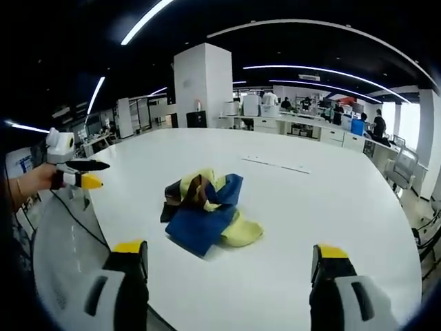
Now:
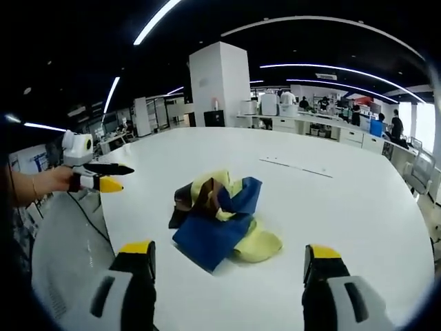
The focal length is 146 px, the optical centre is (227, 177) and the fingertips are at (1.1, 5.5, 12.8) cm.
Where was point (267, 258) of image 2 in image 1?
[250, 243]
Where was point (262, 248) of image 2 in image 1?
[245, 235]
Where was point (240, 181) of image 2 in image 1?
[223, 177]
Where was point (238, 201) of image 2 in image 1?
[222, 194]
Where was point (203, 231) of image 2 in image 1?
[193, 221]
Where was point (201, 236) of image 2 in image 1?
[191, 226]
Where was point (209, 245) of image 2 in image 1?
[199, 233]
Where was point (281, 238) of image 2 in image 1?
[262, 225]
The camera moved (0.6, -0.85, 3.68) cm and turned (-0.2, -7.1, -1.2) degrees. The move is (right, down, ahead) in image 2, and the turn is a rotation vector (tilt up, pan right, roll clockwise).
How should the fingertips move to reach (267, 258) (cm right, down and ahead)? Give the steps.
In image 1: (250, 243)
Lens distortion: too large to triangulate
Depth ≈ 20.3 cm
Right of the camera ≈ 6.4 cm
Down from the camera ≈ 13.3 cm
From the fingertips = (right, down, depth) − fingertips = (6.4, 13.3, 20.3) − (1.1, 5.5, 12.8) = (5.3, 7.8, 7.5) cm
If I closed now, would that point be between the fingertips? no
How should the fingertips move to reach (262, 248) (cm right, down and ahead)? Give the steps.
In image 1: (245, 235)
Lens distortion: too large to triangulate
Depth ≈ 21.4 cm
Right of the camera ≈ 5.7 cm
Down from the camera ≈ 11.7 cm
From the fingertips = (right, down, depth) − fingertips = (5.7, 11.7, 21.4) − (1.1, 5.5, 12.8) = (4.6, 6.2, 8.6) cm
If I closed now, would that point be between the fingertips? no
